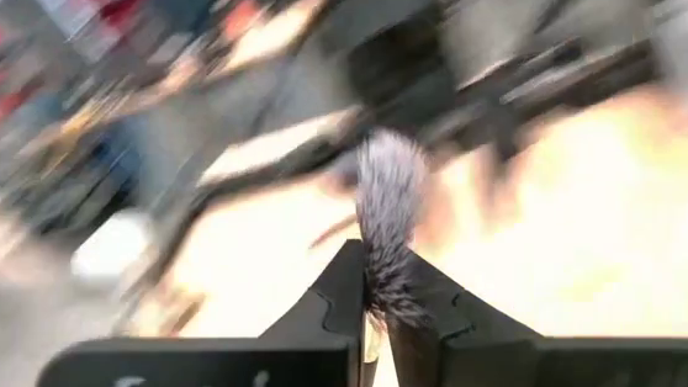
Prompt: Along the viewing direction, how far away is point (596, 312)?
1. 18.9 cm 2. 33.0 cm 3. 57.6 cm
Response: 2. 33.0 cm

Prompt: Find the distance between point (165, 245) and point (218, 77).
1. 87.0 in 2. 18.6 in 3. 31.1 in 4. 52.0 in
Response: 4. 52.0 in

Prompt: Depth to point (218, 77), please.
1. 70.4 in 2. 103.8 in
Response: 1. 70.4 in

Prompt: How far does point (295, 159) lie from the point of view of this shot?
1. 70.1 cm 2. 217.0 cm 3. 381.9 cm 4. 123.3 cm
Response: 1. 70.1 cm

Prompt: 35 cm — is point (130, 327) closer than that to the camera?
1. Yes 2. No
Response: 2. No

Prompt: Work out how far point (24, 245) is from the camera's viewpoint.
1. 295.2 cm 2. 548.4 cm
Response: 1. 295.2 cm

